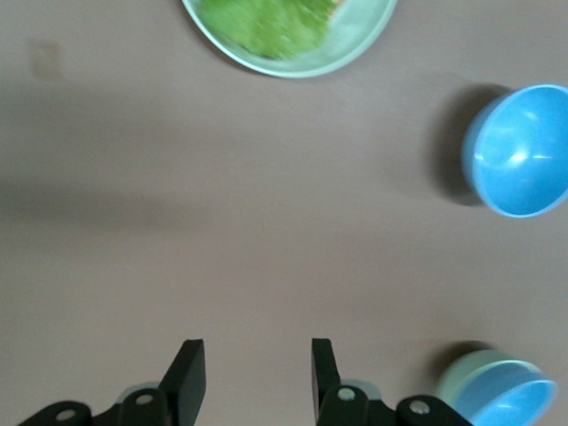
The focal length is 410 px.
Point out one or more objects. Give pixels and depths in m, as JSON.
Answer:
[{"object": "green bowl", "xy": [461, 375], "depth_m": 0.488}, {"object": "blue bowl", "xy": [508, 405], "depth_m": 0.486}]

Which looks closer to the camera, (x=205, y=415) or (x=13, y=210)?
(x=13, y=210)

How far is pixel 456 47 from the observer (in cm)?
41.2

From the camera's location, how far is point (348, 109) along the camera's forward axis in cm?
40.8

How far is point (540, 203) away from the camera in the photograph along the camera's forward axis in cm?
43.3

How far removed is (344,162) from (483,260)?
22.4 centimetres

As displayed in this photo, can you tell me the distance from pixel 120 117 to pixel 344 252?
0.267m

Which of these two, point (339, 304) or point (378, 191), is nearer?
point (378, 191)

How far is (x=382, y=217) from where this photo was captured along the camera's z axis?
1.488ft

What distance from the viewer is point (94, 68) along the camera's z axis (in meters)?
0.351

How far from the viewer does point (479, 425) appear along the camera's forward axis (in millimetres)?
482

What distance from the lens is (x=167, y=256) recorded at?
41.6 cm

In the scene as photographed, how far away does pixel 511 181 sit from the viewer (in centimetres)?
45.3

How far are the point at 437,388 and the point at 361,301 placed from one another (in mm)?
182

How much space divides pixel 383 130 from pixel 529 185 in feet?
0.586

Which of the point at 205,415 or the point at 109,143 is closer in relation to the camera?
the point at 109,143

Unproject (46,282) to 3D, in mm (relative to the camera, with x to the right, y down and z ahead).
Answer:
(-232, 68, 398)

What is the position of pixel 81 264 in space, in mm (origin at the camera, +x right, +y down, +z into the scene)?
(-198, 50, 400)
